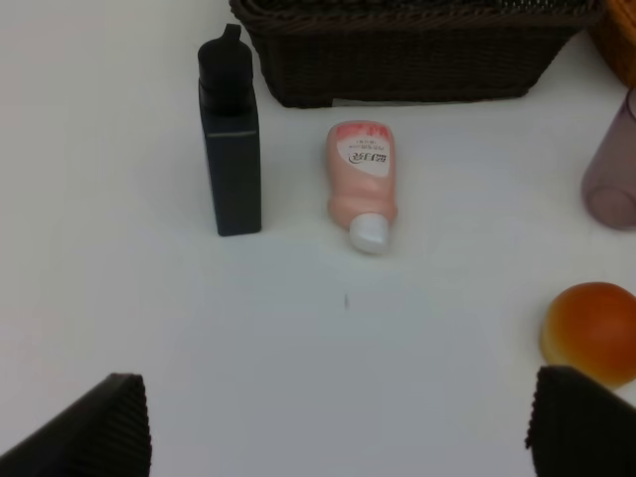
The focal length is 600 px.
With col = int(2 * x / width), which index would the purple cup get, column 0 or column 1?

Column 1

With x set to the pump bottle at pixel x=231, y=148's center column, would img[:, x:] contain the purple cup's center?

Yes

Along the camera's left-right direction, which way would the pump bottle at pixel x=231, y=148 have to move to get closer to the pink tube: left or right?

Right

